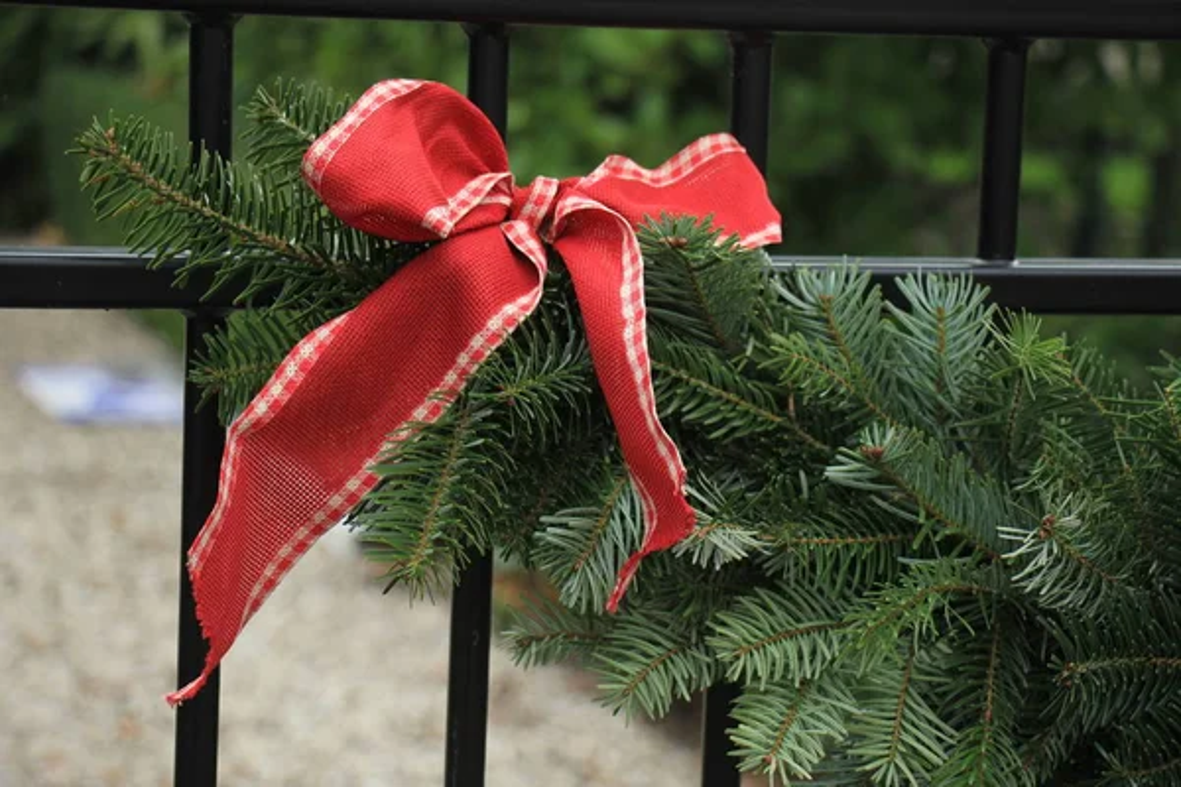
At what distance from the camera does the ribbon tail at (345, 420) appear? Measure in inches. Answer in a sentence. Answer: I'd say 40.4 in.
How far are the pine branch at (231, 221) and the ribbon tail at (345, 420) from each other? Measure in inches. Tell me briefly. Answer: Somewhere around 3.7 in.
What is the depth value of the pine branch at (231, 221)? Measure in inches. Tell me briefly. Answer: About 40.4 in.
How far does the spot at pixel (463, 410) sit from the spot at pixel (715, 547)? Measure in inches. Answer in a sentence. Answer: It comes to 4.7 in.
Can you tell how far the spot at pixel (715, 547) is from the camera? Measure in inches. Answer in a sentence. Answer: That's 40.5 in.
From this vantage point, how far off is the spot at pixel (435, 404)? Measure in inches. Tell me briefly. Answer: About 39.8 in from the camera.
distance from camera to the spot at pixel (1006, 374)? Measure in inches. Tell me briefly. Answer: About 41.9 in.
